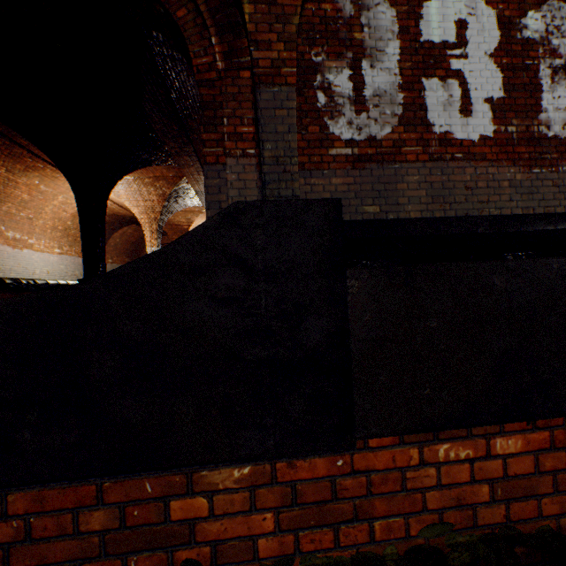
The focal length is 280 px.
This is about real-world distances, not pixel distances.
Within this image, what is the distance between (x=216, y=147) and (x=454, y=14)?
3.60 meters

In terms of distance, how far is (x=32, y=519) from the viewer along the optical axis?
42.4 inches

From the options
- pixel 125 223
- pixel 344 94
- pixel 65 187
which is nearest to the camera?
pixel 344 94

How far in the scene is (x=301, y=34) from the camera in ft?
11.5

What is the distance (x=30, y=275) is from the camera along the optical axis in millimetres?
11977

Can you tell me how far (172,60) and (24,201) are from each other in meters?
9.76

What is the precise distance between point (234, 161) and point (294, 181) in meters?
0.74

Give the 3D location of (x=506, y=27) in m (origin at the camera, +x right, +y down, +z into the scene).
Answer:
(2.99, -3.42, 3.79)

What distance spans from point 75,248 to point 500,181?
17884 millimetres

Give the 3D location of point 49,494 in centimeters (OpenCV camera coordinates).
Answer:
(-89, 81, 108)

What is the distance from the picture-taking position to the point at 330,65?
3549mm

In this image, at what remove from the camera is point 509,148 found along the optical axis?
3.76 meters

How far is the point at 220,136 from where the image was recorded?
346 cm

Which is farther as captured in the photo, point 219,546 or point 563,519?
point 563,519

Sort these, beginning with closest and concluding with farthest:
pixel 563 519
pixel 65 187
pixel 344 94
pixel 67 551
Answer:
pixel 67 551
pixel 563 519
pixel 344 94
pixel 65 187

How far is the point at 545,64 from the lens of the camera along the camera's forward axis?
3.84 meters

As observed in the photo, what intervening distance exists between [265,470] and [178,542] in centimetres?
43

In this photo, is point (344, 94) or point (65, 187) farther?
point (65, 187)

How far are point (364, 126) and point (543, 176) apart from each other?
2.53 meters

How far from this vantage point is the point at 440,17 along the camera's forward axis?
370 cm

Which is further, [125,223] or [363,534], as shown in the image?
[125,223]

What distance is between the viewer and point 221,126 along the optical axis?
3461 mm

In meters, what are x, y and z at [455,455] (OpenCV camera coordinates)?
(0.76, 0.76, 1.24)
